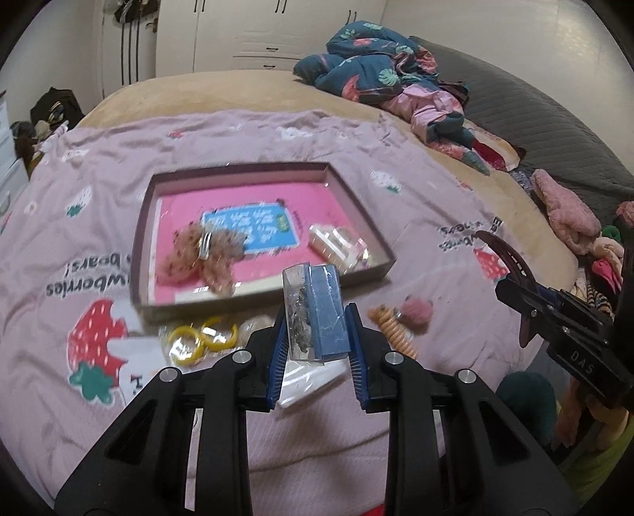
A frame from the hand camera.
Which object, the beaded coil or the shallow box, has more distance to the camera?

For the beaded coil versus the shallow box, the deeper object is the shallow box.

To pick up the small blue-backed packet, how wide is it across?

From the image, the width of the small blue-backed packet is estimated at 0.025 metres.

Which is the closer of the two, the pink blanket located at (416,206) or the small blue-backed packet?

Of the pink blanket and the small blue-backed packet, the camera is closer to the small blue-backed packet.

